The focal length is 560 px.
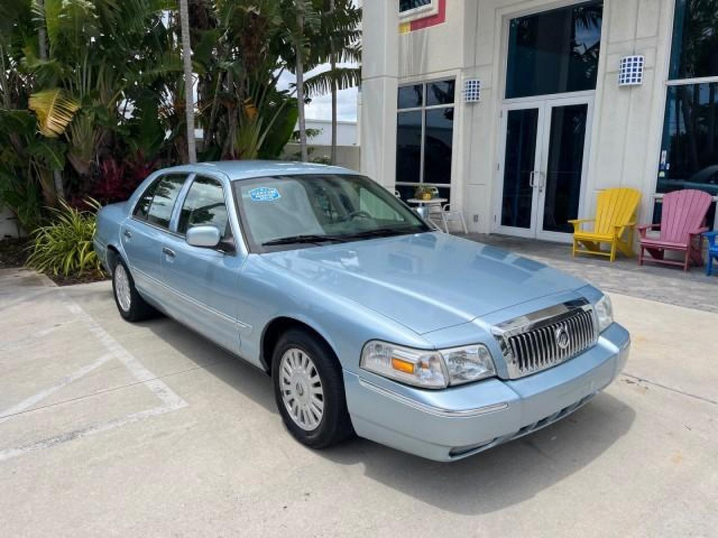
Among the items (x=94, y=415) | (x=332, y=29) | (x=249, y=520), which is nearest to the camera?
(x=249, y=520)

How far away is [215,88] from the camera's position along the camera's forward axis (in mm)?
10000

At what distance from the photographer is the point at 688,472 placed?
301cm

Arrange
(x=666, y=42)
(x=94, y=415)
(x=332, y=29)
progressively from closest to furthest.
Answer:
(x=94, y=415), (x=666, y=42), (x=332, y=29)

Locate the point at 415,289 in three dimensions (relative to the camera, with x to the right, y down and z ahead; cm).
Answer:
(31, 11, 307)

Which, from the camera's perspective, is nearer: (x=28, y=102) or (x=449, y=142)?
(x=28, y=102)

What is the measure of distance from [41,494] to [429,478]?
199 centimetres

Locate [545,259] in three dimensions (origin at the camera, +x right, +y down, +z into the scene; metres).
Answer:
(2.89, -0.15, 8.64)

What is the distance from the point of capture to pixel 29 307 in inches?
251

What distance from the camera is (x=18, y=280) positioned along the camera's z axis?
7719 millimetres

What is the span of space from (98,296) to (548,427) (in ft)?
18.1

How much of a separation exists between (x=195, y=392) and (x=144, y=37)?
7.67 metres

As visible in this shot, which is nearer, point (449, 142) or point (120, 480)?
point (120, 480)

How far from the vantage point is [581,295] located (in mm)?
3311

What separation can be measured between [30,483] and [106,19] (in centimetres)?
737

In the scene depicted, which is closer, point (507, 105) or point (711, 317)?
point (711, 317)

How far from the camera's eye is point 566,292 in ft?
10.7

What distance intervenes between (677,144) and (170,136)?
858 cm

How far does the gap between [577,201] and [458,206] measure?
2.56 meters

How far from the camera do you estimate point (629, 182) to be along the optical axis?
9.06 meters

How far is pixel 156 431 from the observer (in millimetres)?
3471

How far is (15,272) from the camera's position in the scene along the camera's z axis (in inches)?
324

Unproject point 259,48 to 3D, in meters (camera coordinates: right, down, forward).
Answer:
(-1.72, -3.81, 9.62)
